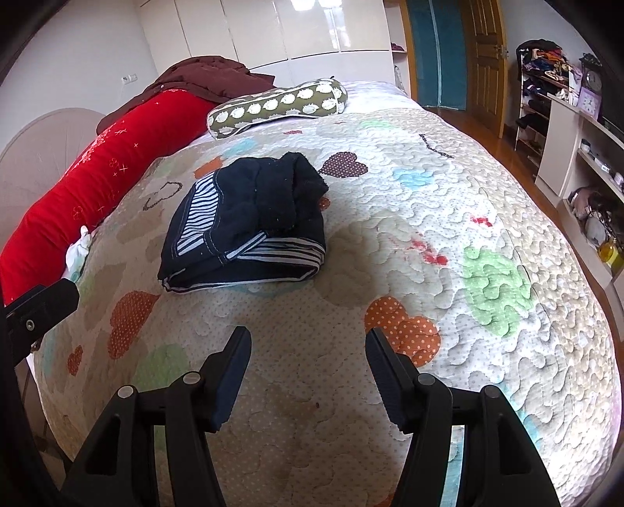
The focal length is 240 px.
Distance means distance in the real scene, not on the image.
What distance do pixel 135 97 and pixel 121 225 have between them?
682 mm

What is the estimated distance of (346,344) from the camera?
6.33 inches

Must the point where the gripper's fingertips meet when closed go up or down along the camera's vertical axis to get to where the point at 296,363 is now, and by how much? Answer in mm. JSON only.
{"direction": "down", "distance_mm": 30}

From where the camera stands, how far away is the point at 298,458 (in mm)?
115

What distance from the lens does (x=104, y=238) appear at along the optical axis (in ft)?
1.213

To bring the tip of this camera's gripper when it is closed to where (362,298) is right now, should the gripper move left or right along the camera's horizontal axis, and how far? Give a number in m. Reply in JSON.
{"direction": "right", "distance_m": 0.041}

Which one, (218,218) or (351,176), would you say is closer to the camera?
(218,218)

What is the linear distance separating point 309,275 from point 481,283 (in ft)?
0.498

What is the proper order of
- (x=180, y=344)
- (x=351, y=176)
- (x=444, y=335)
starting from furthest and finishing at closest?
1. (x=351, y=176)
2. (x=180, y=344)
3. (x=444, y=335)

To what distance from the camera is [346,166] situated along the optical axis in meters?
0.330

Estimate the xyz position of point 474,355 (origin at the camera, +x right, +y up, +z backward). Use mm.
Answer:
(118, -62, -132)

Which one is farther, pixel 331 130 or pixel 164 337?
pixel 331 130

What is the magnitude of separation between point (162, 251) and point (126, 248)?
19.5 centimetres

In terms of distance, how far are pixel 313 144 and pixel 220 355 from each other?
41.4 centimetres

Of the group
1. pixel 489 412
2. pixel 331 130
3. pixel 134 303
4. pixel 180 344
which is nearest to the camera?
pixel 489 412

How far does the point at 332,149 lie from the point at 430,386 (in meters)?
0.389

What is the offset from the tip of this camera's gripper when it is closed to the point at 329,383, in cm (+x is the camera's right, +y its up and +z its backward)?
(1.3, -4.0, -1.7)

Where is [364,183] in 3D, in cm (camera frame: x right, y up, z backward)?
(7.3, 10.9, -29.0)

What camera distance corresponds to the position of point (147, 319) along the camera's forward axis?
0.211 metres

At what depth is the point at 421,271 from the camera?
18.8 cm

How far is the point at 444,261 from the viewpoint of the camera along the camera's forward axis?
18.8 centimetres

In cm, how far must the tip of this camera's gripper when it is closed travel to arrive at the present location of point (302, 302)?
6.3

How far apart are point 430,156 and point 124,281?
484 mm

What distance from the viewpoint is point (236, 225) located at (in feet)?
0.600

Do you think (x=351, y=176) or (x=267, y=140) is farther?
(x=267, y=140)

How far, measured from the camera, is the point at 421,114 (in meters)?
0.454

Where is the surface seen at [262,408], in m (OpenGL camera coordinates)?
(-0.031, -0.096, -0.141)
